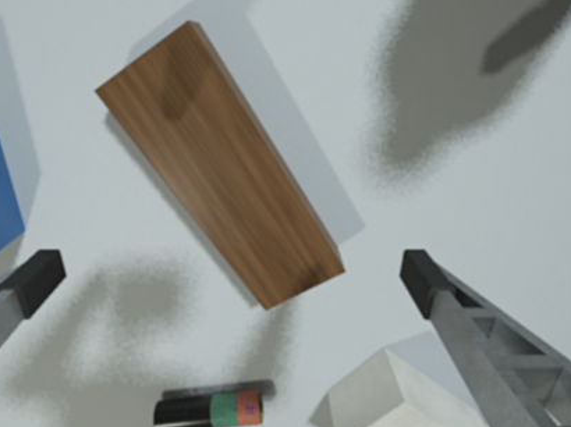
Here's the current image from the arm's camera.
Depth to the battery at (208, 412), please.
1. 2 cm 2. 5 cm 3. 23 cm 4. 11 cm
3
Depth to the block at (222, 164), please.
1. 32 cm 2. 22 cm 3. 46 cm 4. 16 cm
4
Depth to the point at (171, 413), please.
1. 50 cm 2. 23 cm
2
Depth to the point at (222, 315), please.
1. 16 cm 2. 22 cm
2
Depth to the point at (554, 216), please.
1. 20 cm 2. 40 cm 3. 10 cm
1
